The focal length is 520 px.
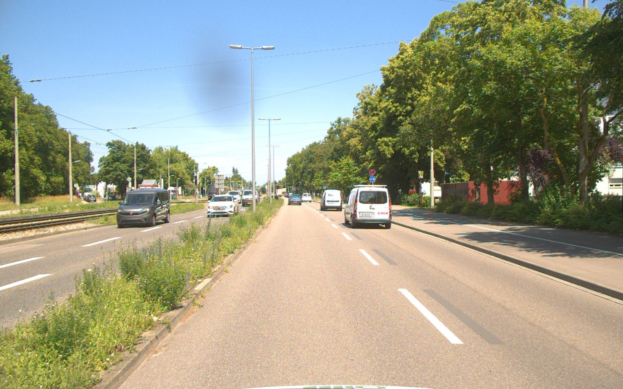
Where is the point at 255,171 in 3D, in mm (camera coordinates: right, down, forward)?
(-3181, -957, 27341)

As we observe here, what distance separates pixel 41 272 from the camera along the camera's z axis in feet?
36.6

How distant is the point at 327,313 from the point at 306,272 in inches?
135

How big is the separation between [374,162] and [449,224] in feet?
114

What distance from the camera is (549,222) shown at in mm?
20992

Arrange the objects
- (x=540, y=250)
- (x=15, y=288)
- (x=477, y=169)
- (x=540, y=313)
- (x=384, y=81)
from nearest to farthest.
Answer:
1. (x=540, y=313)
2. (x=15, y=288)
3. (x=540, y=250)
4. (x=477, y=169)
5. (x=384, y=81)

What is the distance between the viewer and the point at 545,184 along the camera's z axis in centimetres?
2345

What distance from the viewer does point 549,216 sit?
68.0 ft

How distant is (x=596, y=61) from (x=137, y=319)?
1277cm

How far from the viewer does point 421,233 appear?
19.9 metres

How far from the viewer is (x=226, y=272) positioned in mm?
9917

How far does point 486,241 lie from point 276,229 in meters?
9.18

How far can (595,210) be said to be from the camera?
59.4ft

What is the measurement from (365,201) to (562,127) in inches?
358

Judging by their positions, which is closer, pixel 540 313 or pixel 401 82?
pixel 540 313

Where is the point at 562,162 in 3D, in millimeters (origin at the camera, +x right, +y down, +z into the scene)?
(10694, -1186, 22772)

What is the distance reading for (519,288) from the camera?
27.9ft

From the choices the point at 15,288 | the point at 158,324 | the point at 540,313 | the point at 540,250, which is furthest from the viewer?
the point at 540,250

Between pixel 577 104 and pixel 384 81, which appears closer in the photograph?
pixel 577 104

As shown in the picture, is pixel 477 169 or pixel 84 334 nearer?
pixel 84 334

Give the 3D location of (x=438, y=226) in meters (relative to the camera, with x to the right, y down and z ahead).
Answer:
(5.12, 1.40, 21.98)

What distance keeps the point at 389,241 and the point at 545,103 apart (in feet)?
39.0

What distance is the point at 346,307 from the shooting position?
23.5 ft
